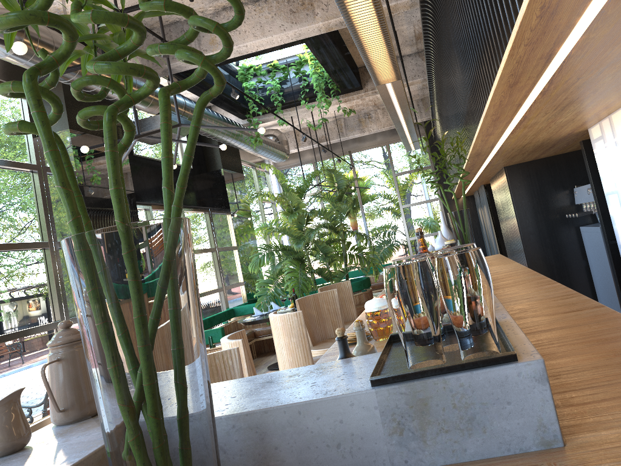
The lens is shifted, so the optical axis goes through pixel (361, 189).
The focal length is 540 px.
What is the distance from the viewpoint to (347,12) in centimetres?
200

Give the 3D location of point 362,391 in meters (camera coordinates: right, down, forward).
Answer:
(0.00, 0.37, 0.99)

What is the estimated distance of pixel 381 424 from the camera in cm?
98

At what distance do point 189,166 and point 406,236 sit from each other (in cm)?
1243

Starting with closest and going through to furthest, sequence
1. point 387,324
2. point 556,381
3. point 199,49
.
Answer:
point 556,381
point 387,324
point 199,49

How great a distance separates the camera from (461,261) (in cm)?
102

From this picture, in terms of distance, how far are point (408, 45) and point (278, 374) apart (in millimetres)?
8047

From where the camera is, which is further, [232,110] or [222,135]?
[232,110]

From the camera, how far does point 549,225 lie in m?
6.69

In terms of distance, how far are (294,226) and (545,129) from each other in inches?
250

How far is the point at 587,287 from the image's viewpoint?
21.6 ft

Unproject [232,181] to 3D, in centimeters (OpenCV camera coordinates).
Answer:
(-238, -16, 993)

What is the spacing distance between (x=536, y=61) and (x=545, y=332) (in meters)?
1.06

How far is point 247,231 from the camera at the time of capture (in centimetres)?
1011

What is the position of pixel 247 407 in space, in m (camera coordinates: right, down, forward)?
(-0.22, 0.42, 1.05)

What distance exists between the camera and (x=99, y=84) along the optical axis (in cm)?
102

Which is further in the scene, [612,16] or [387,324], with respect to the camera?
[387,324]

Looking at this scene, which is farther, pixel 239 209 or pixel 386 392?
pixel 239 209

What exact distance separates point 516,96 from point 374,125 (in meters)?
10.0

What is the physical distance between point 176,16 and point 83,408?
574cm

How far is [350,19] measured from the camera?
6.80ft

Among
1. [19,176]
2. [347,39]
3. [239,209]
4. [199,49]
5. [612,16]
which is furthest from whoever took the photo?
[239,209]

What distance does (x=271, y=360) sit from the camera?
8.30 metres
